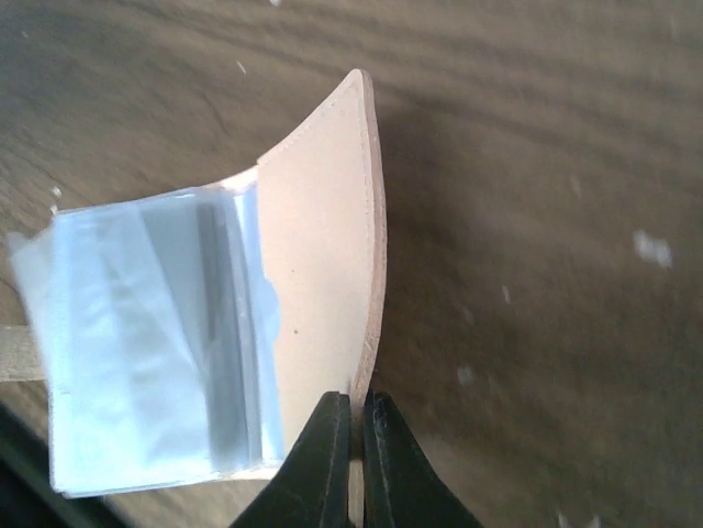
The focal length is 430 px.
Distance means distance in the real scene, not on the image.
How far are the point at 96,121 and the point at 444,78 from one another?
0.152 m

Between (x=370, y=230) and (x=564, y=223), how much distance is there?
0.059 m

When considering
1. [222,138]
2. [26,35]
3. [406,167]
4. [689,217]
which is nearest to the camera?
[689,217]

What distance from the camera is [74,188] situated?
187 mm

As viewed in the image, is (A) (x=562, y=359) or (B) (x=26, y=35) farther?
(B) (x=26, y=35)

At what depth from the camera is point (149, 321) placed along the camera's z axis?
14.6cm

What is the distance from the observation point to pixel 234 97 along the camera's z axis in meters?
0.166

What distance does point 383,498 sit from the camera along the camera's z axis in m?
0.057

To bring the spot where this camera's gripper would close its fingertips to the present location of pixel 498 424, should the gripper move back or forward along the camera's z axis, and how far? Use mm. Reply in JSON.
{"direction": "forward", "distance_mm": 24}

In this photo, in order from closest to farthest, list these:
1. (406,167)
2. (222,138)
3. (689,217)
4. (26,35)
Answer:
1. (689,217)
2. (406,167)
3. (222,138)
4. (26,35)

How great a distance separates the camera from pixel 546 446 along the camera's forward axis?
0.376ft

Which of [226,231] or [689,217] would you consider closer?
[689,217]

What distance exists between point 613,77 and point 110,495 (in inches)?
8.64

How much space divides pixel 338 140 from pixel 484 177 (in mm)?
46

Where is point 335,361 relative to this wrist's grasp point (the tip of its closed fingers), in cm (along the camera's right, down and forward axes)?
(-0.5, -1.0, 1.3)

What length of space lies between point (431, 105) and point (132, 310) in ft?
0.402

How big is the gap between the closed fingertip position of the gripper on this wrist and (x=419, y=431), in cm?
3.9

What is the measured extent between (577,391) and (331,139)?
0.317ft

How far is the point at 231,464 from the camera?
0.135 meters

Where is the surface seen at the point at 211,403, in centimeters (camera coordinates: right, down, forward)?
(-4.4, 4.5, 13.7)

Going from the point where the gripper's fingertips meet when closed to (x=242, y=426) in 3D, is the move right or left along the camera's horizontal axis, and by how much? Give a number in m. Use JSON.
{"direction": "left", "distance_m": 0.036}

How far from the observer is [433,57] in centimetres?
14.1

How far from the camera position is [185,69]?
0.176 metres

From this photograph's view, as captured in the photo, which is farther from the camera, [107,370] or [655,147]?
[107,370]

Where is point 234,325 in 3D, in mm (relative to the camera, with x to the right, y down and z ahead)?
(-39, 21, 144)

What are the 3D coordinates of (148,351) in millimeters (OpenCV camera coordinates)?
(-68, 30, 144)

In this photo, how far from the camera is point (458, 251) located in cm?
13.0
